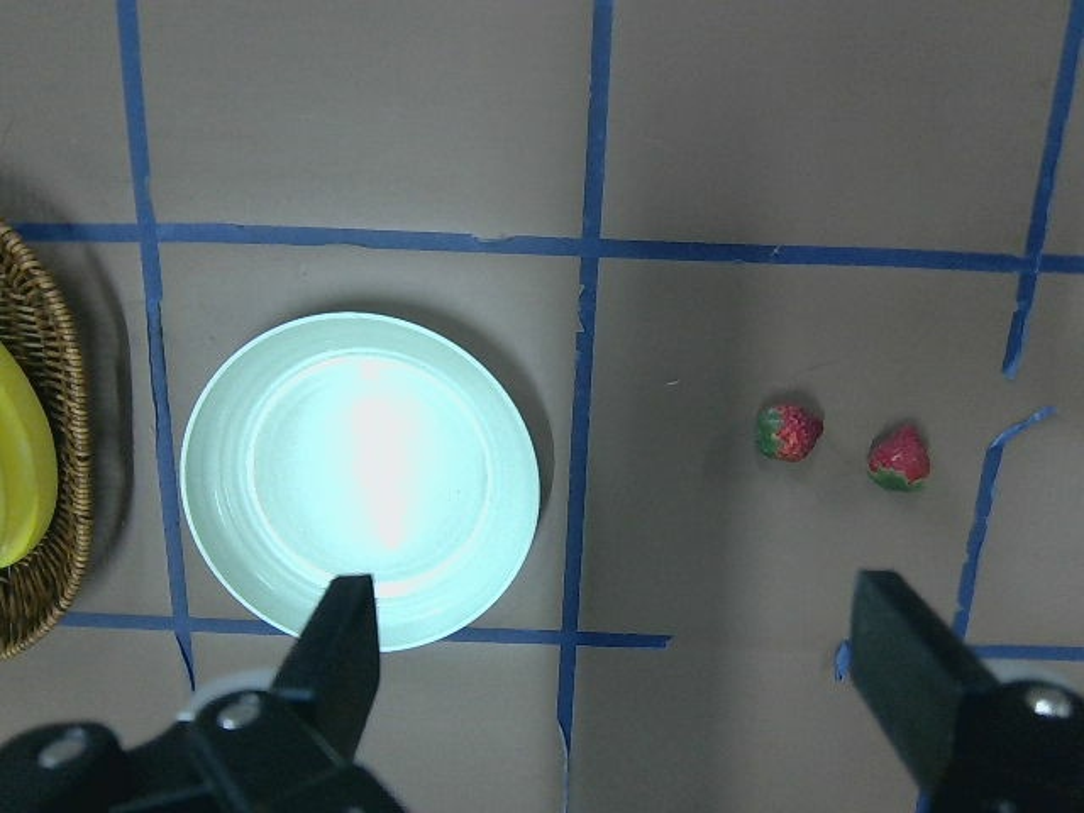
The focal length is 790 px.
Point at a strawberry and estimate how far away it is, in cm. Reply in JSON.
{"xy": [788, 431], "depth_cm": 42.4}
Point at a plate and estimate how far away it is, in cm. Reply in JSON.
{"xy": [356, 444], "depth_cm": 44.9}
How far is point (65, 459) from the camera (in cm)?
43.1
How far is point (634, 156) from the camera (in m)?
0.41
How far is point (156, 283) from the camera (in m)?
0.43
